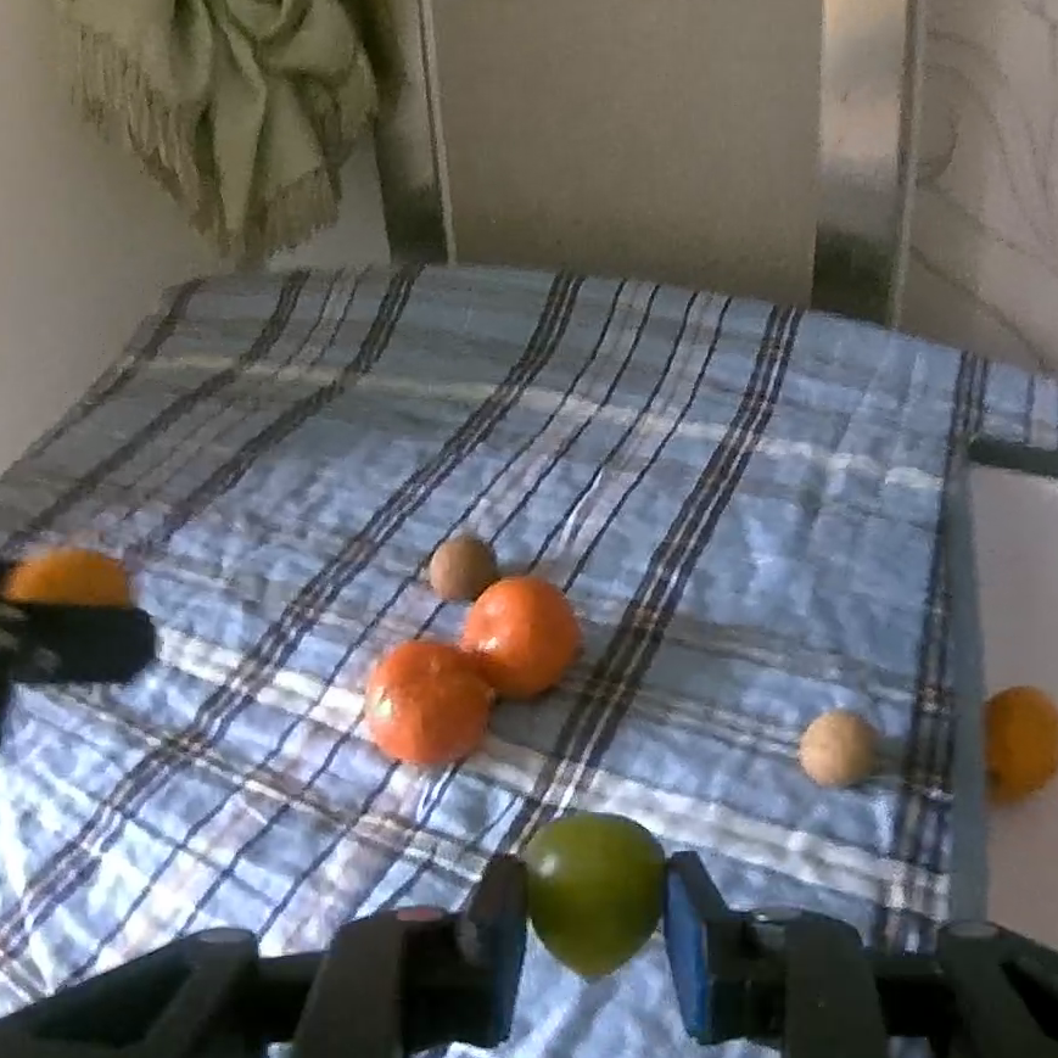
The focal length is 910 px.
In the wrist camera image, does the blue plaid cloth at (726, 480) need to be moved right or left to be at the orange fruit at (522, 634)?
left
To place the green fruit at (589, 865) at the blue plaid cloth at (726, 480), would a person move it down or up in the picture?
up
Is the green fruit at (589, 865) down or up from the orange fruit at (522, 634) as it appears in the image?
down
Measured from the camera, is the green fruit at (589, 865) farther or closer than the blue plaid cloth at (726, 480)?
closer
